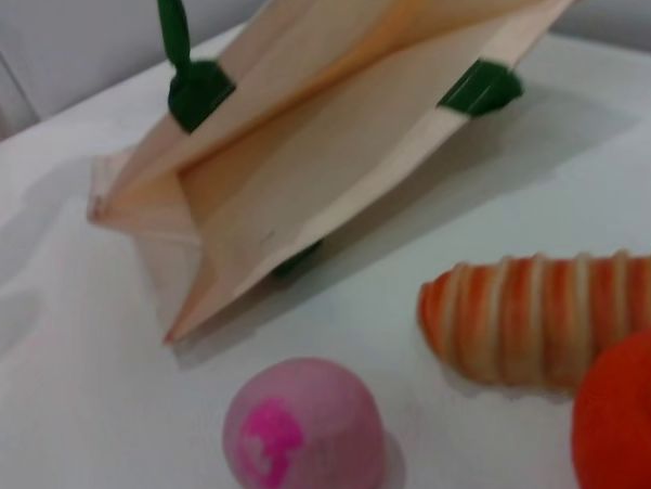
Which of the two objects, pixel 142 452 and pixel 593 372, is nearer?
pixel 593 372

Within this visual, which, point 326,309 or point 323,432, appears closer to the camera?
point 323,432

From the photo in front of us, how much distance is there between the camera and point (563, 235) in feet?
1.158

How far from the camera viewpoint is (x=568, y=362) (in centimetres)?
26.5

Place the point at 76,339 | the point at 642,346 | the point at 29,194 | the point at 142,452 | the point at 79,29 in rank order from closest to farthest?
the point at 642,346 → the point at 142,452 → the point at 76,339 → the point at 29,194 → the point at 79,29

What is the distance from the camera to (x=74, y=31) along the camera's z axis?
79.3cm

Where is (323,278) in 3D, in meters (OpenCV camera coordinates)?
(-0.001, 0.020, 0.390)

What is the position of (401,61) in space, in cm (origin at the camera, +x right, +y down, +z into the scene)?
(5.3, -12.9, 46.2)

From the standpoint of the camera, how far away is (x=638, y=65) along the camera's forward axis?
1.528ft

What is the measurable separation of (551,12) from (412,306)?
211 mm

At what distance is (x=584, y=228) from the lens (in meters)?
0.353

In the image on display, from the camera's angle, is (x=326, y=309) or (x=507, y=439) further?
(x=326, y=309)

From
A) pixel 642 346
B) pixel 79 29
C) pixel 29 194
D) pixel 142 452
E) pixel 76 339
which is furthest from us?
pixel 79 29

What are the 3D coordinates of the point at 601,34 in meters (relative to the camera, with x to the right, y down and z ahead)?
(0.223, -0.170, 0.531)

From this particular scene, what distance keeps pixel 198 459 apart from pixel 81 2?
65.5 cm

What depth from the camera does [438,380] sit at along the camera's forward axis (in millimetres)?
303

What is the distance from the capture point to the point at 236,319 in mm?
385

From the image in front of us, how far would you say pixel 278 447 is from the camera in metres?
0.242

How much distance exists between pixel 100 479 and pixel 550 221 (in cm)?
26.9

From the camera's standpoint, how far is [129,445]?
333 mm

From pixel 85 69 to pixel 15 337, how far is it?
0.469 meters

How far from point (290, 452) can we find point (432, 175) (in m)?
0.248

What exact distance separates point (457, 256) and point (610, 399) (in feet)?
0.537
